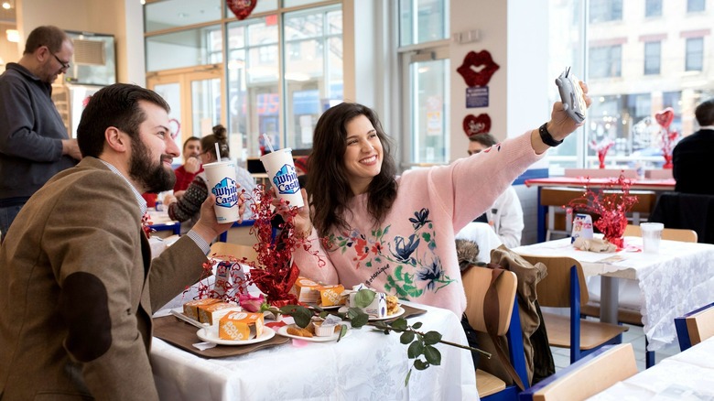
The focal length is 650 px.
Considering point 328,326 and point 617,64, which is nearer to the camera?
point 328,326

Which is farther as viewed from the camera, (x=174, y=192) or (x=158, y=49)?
(x=158, y=49)

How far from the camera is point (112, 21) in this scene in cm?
980

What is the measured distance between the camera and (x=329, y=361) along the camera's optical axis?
1.47 m

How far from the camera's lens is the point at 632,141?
291 inches

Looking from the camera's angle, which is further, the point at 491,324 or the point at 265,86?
the point at 265,86

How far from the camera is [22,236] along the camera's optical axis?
4.30 ft

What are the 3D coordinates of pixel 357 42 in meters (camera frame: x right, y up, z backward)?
(0.01, 2.08, -8.57)

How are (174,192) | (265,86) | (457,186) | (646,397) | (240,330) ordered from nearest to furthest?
(646,397) → (240,330) → (457,186) → (174,192) → (265,86)

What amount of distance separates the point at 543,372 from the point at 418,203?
0.88 metres

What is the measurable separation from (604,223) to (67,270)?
2882 mm

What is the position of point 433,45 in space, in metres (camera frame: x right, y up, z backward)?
(0.99, 2.02, -8.48)

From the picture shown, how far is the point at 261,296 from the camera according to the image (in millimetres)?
1963

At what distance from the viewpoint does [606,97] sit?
7582mm

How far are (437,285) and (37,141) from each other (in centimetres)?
223

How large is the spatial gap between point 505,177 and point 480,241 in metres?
1.58

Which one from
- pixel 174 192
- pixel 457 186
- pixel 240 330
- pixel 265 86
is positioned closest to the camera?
pixel 240 330

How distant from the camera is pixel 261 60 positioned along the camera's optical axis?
32.6 ft

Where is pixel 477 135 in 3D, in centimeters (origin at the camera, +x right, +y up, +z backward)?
(84, 45, -455)

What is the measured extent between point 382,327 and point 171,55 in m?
10.4

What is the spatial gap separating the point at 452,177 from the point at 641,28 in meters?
6.21

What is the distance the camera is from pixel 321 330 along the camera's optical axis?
1534mm

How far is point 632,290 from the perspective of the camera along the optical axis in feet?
11.9
